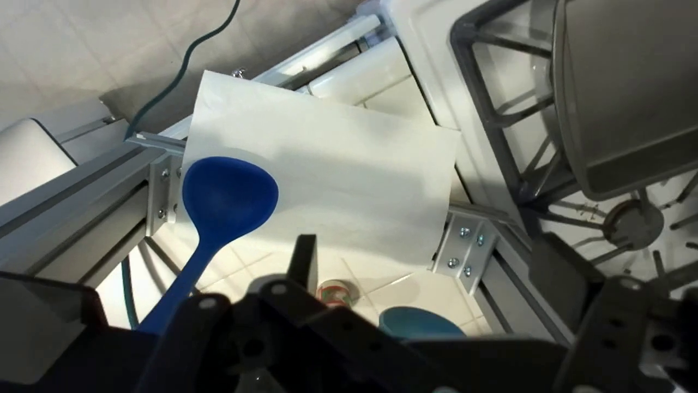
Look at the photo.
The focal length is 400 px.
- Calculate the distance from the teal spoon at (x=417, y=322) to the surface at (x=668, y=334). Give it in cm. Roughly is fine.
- It comes to 22 cm.
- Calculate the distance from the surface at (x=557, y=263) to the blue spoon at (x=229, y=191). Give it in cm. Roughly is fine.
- It comes to 31 cm.
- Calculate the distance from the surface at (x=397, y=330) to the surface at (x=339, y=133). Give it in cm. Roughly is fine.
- It comes to 21 cm.
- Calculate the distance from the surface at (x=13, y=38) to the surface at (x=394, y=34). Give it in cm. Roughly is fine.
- It comes to 140 cm.
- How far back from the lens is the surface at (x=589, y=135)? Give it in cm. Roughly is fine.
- I'd estimate 43 cm.
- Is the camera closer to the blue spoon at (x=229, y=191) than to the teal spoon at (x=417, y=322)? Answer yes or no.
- no
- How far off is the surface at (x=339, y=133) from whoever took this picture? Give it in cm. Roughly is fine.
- 42 cm, roughly.
